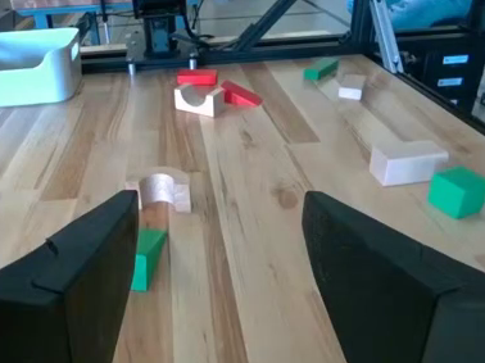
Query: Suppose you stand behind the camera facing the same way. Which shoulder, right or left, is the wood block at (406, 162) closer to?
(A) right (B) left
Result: (A)
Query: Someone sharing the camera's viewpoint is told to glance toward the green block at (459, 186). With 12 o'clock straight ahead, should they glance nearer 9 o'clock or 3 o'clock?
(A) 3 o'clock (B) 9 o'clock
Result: (A)
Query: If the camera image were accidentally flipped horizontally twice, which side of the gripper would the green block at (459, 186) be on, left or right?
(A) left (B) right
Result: (B)
